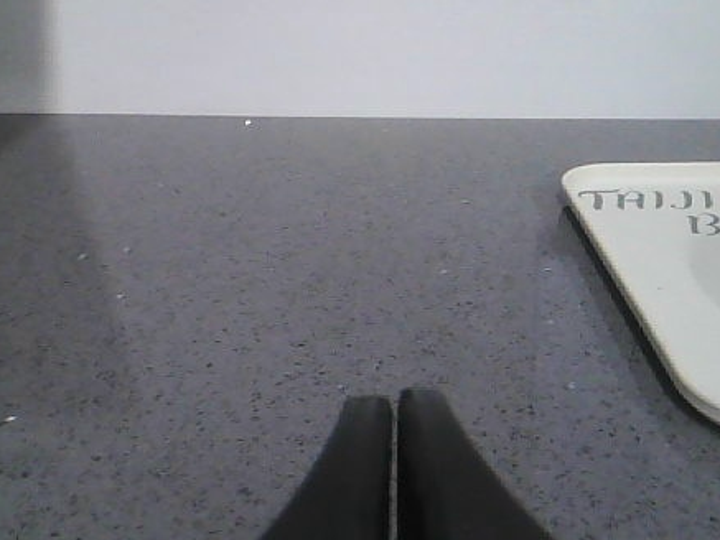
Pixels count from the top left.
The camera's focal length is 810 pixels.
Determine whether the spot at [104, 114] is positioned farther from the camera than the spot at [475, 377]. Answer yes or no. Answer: yes
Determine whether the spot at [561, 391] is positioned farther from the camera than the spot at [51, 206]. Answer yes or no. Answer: no
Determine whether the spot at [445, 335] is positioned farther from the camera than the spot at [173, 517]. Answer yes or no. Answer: yes
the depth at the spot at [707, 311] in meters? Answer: From the viewpoint of this photo, the spot at [707, 311] is 0.367 m away.
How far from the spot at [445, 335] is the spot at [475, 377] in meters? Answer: The straight-line distance between the spot at [475, 377] and the spot at [445, 335] is 0.034 m.
